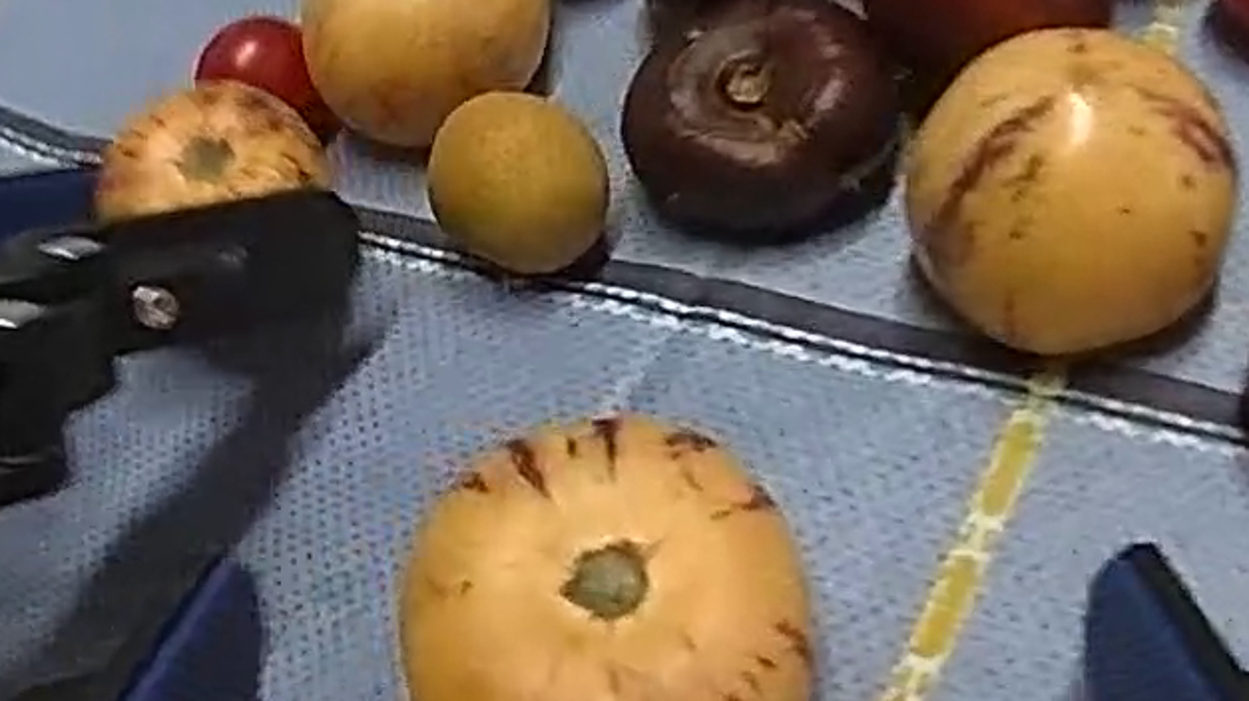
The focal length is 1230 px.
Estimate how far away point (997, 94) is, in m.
0.150
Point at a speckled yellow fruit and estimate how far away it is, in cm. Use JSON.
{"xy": [1068, 178], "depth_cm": 14.2}
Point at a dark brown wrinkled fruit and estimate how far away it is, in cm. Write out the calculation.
Position in the image: (759, 124)
Edges: (635, 178), (887, 64)
Size in pixels = sqrt((887 - 635)**2 + (178 - 64)**2) = 277 px
Actual size ~ 4.2 cm
Distance = focal length * actual size / size in pixels = 1230 * 4.2 / 277 = 18.6 cm
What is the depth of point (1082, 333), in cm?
14.9
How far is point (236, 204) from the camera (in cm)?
16.2
